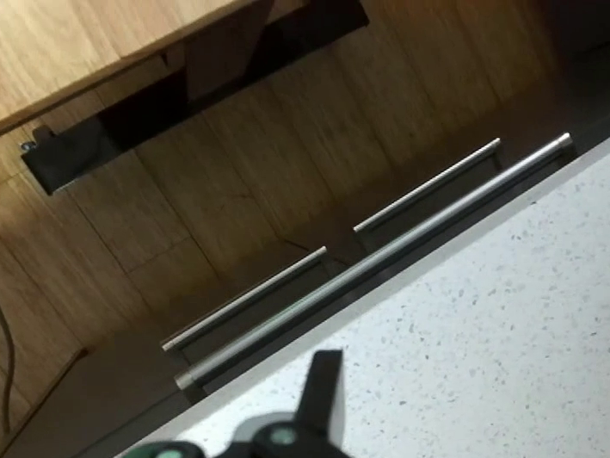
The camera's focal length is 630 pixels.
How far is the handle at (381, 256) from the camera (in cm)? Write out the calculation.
Real size ≈ 33.1 cm
Opposite edges: (177, 385), (570, 139)
Apparent size = sqrt((570 - 177)^2 + (385 - 139)^2) = 464 px
Depth = focal length * real size / apparent size = 630 * 33.1 / 464 = 44.9 cm
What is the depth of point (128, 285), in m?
1.19
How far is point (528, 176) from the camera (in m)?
0.46
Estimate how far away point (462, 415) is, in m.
0.40
